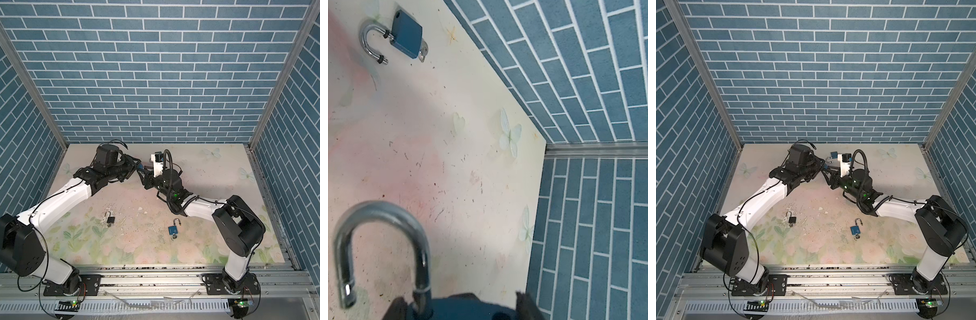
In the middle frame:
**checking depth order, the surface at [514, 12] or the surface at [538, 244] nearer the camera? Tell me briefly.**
The surface at [514, 12], I think.

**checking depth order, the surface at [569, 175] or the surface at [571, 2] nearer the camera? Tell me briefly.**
The surface at [571, 2], I think.

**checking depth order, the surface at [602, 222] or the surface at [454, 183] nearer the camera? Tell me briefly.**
The surface at [454, 183], I think.

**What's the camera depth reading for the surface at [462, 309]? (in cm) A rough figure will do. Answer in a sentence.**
The surface at [462, 309] sits about 8cm away.

